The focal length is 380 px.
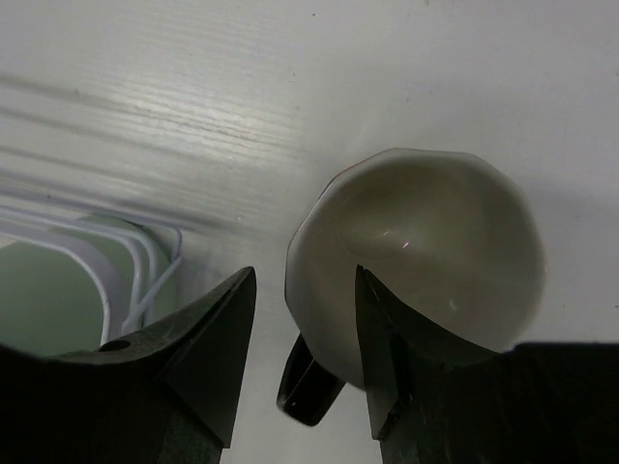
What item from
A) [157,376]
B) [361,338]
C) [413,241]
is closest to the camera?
[157,376]

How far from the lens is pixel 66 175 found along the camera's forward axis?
8.84 inches

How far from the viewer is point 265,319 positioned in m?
0.241

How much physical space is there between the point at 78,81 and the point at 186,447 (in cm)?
21.8

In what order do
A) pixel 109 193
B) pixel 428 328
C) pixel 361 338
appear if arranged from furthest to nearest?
pixel 109 193
pixel 361 338
pixel 428 328

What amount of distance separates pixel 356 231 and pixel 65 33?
0.197 meters

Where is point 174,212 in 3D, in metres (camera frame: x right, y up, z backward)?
(-0.086, 0.011, -0.229)

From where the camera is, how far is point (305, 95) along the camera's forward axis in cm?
21.6

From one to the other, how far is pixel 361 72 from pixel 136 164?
5.56 inches

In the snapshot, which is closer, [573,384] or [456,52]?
[573,384]

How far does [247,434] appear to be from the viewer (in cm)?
25.6

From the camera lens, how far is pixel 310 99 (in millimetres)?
217

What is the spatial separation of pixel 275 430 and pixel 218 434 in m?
0.181

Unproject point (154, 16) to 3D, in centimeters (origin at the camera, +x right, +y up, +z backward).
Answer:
(-9.1, 11.8, -20.9)

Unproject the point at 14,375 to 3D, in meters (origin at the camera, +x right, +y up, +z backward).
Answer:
(-0.030, -0.014, -0.037)

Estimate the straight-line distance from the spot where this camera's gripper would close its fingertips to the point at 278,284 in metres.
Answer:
0.091

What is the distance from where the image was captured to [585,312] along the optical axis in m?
0.239

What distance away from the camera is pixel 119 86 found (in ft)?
0.707

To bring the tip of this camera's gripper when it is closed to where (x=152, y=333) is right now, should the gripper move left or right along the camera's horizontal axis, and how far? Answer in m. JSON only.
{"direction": "left", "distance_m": 0.032}

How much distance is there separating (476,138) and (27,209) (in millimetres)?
272

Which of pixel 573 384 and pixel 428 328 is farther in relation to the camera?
pixel 428 328

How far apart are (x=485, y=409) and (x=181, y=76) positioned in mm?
225

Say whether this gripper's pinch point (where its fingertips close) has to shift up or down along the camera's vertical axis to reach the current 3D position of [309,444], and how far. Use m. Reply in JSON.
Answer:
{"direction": "down", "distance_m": 0.128}

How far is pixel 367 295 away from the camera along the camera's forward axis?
0.119 meters

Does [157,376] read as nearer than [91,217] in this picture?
Yes

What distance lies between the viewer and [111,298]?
0.396 feet

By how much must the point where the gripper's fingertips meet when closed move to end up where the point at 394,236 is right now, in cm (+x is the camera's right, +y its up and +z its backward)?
(4.8, 1.5, -6.3)
